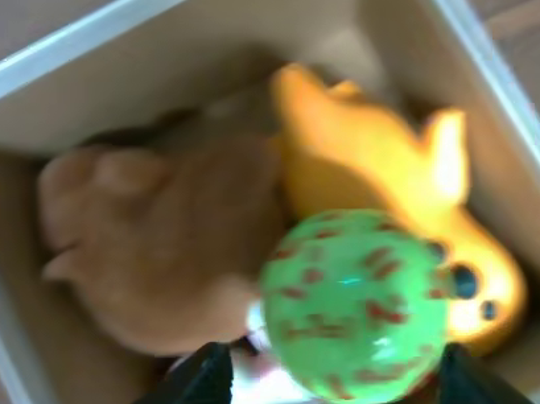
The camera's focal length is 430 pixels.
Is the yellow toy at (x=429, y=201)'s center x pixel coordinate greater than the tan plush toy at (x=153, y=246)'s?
yes
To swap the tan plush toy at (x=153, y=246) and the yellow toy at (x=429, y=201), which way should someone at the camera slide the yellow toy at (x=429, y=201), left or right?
left
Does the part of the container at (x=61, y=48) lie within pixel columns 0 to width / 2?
yes
